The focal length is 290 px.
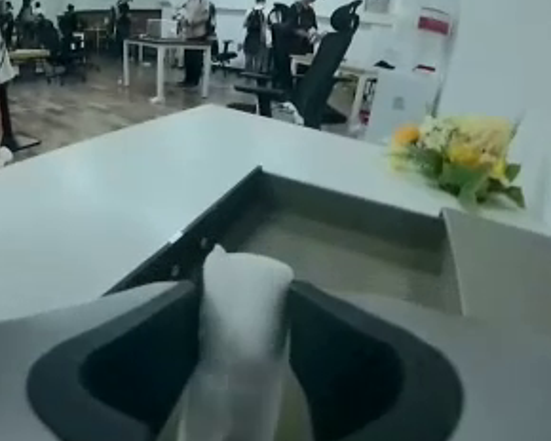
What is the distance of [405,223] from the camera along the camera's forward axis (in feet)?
0.810

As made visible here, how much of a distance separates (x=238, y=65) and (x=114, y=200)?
5650 millimetres

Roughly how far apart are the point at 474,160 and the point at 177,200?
34.2cm

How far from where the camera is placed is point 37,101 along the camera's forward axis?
2464 millimetres

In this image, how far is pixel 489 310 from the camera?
0.473 feet

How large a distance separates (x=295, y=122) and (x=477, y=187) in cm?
121.6

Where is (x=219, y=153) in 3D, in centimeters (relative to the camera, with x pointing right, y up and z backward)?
(-7.7, 9.1, -37.7)

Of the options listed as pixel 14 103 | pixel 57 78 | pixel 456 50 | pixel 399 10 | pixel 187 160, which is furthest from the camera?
pixel 57 78

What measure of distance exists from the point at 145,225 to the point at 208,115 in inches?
13.70

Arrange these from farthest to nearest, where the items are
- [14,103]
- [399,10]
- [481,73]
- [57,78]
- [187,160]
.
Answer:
[57,78] → [14,103] → [399,10] → [481,73] → [187,160]

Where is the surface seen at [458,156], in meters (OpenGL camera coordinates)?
(0.229, 0.068, -0.322)

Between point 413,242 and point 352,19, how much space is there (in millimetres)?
1387

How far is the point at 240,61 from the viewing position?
495.1cm

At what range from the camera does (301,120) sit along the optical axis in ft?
4.641

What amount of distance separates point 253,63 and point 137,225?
4.834m

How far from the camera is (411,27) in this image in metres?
1.010

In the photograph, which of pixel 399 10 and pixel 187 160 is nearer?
pixel 187 160

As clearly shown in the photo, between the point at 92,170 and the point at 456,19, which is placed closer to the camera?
the point at 92,170

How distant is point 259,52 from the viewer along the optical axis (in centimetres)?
413.0

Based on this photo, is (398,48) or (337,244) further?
(398,48)

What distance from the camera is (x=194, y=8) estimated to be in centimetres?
293.7

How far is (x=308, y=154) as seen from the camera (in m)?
0.416

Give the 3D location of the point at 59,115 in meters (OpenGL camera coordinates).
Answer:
(-2.156, 0.939, -2.247)
